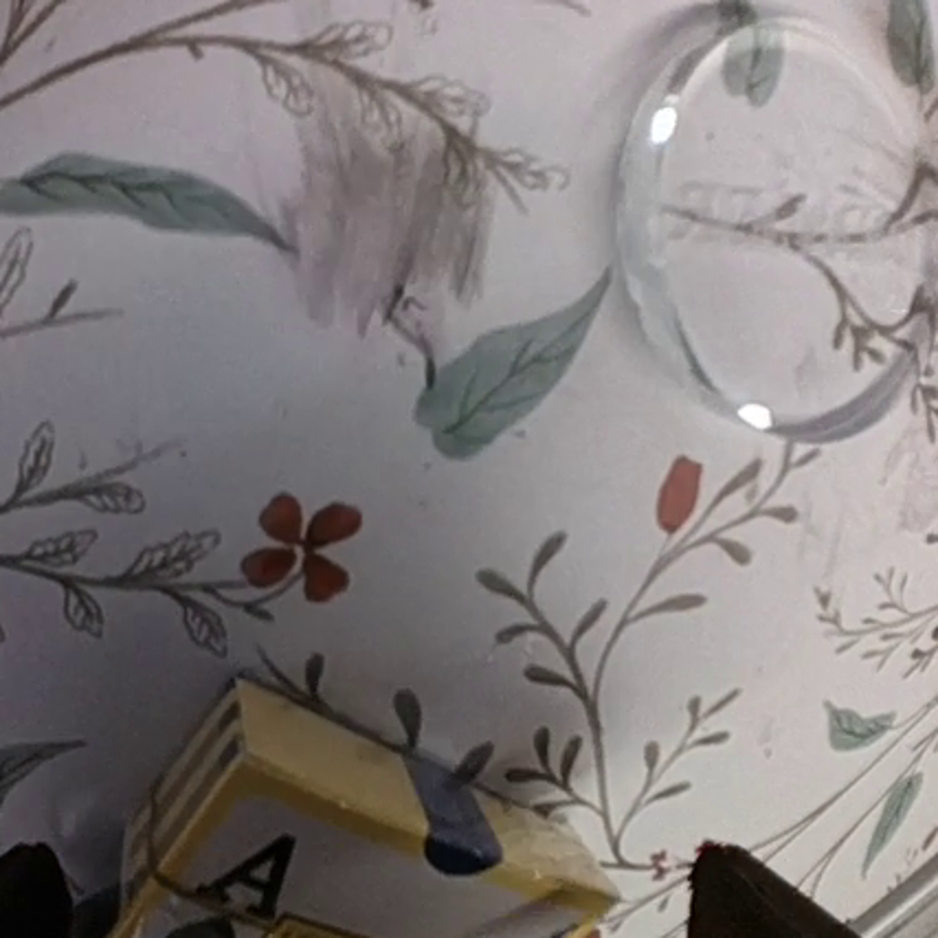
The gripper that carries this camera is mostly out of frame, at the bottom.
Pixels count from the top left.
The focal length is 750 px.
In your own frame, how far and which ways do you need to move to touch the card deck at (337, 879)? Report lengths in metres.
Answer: Left by 0.005 meters, up by 0.011 meters, back by 0.005 meters
